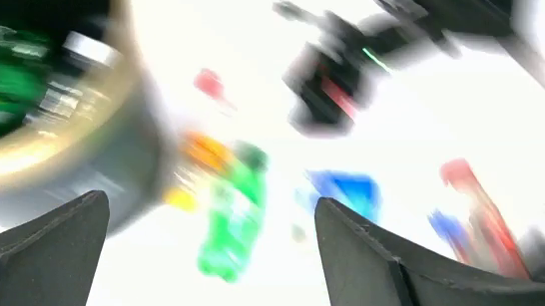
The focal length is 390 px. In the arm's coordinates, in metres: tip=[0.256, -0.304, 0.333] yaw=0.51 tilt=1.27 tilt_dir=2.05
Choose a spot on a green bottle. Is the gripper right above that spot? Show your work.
Green bottle: at (238, 210)
Spot straight below the gripper: (189, 279)
Offset right in the image ≈ 0.047 m
Offset up in the image ≈ 0.065 m
Image right, in the arm's axes = (cos(yaw), sin(yaw)) = (cos(0.51), sin(0.51)) = (0.873, 0.488)
Image up, in the arm's axes = (-sin(yaw), cos(yaw)) = (-0.488, 0.873)
Move = offset right * image right + offset up * image up = 0.047 * (0.873, 0.488) + 0.065 * (-0.488, 0.873) = (0.009, 0.080) m
Goal = tip + move = (0.256, -0.304) + (0.009, 0.080) = (0.265, -0.224) m
Distance to move = sqrt(0.009^2 + 0.080^2) = 0.081 m
Lined up (within 0.02 m)? 0.081 >= 0.02, so no
